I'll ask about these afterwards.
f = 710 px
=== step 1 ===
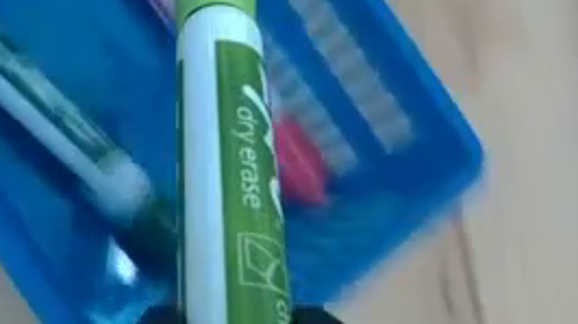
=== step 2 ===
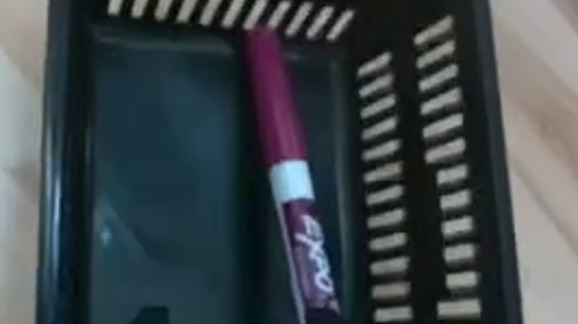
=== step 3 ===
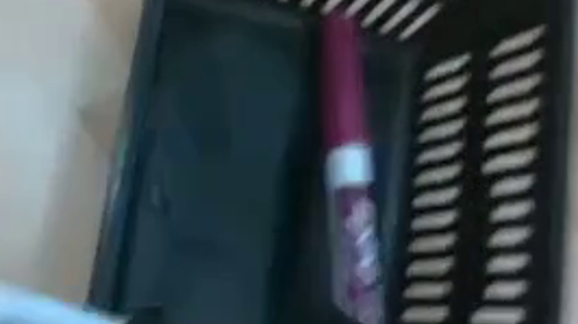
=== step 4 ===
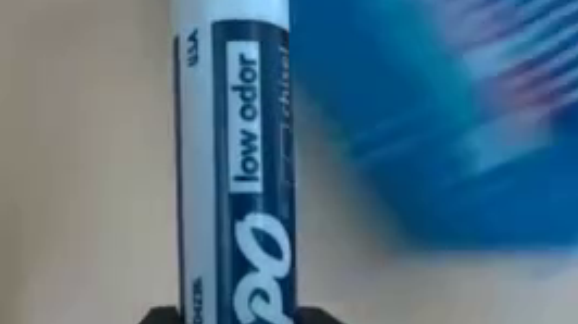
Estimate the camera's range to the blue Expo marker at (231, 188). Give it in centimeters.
Roughly 9.4 cm.
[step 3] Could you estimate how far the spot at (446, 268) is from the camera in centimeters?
I'd estimate 20.7 cm.
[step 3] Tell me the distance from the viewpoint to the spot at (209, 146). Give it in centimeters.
Around 20.3 cm.
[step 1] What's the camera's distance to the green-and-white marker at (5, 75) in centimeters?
Maybe 18.0 cm.
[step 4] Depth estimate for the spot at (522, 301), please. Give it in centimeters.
Maybe 26.8 cm.
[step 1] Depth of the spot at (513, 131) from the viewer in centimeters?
27.0 cm or so.
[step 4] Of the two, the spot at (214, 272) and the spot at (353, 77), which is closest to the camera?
It looks like the spot at (214, 272) is nearer.
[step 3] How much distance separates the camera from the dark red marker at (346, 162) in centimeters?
Roughly 19.8 cm from the viewpoint.
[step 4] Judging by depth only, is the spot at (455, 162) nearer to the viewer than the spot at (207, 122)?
Nope
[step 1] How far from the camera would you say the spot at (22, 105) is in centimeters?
Maybe 18.2 cm.
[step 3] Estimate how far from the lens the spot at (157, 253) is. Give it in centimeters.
Its depth is about 18.9 cm.
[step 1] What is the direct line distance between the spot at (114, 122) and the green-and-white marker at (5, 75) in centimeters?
roughly 3.7 cm
